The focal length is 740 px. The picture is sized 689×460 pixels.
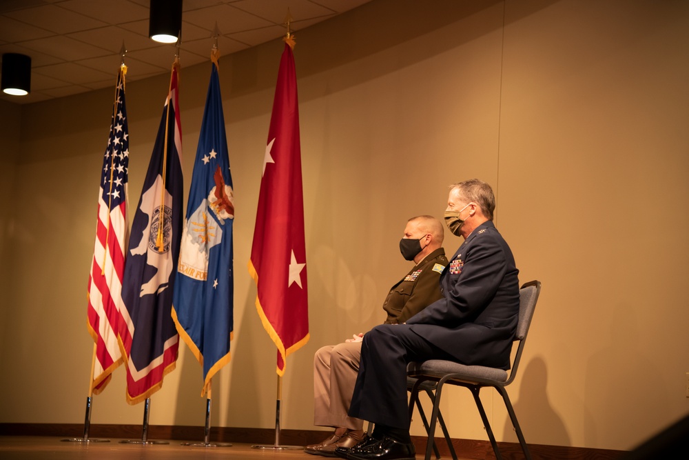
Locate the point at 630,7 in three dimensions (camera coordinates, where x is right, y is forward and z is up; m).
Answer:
(1.46, 3.76, 1.13)

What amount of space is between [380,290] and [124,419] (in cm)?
286

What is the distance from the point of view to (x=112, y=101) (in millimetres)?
7047

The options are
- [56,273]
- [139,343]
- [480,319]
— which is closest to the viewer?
[480,319]

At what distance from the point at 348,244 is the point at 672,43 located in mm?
2415

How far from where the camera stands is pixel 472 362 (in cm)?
287

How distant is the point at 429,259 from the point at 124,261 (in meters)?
2.45

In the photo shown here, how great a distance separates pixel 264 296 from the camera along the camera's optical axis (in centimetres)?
453

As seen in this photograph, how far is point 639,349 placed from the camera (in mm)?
3445

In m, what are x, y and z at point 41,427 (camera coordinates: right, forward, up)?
(-2.76, 6.71, -1.80)

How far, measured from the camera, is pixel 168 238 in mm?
5000

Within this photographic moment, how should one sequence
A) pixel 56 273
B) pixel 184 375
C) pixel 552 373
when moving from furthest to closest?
pixel 56 273
pixel 184 375
pixel 552 373

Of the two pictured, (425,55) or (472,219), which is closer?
(472,219)

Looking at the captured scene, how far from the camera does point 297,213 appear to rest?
4.71m

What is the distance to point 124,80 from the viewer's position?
536 centimetres

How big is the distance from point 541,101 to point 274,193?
1.73m

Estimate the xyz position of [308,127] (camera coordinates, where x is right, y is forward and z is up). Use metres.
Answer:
(-0.27, 5.55, 0.77)

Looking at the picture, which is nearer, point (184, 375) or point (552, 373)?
point (552, 373)

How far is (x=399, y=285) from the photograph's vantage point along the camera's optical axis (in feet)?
12.6

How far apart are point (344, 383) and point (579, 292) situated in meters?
1.28

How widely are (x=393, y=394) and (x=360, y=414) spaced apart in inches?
5.9

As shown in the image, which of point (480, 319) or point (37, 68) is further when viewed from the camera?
point (37, 68)

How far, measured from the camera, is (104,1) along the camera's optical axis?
5320 mm
